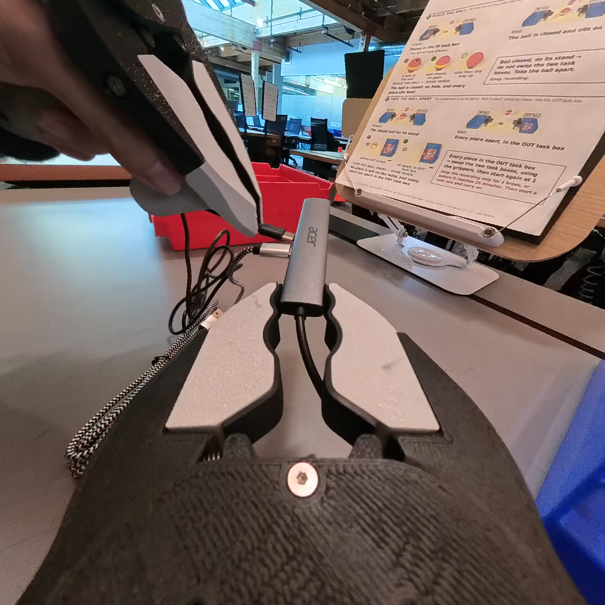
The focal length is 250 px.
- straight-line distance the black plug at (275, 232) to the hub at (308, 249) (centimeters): 3.5
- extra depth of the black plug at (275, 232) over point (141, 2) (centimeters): 6.9
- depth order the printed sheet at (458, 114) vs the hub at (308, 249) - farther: printed sheet
